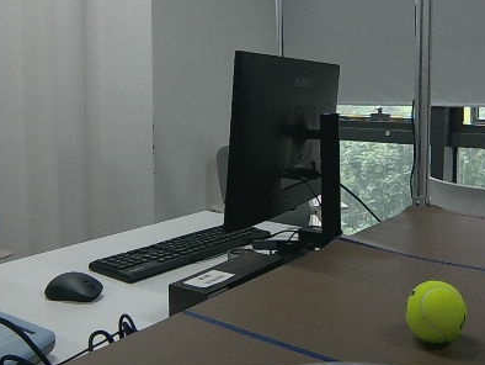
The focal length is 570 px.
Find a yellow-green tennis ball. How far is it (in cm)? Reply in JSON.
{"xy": [436, 312], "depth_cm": 62.6}
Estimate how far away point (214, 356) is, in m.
0.610
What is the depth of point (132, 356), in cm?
60.7
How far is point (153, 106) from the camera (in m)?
2.358
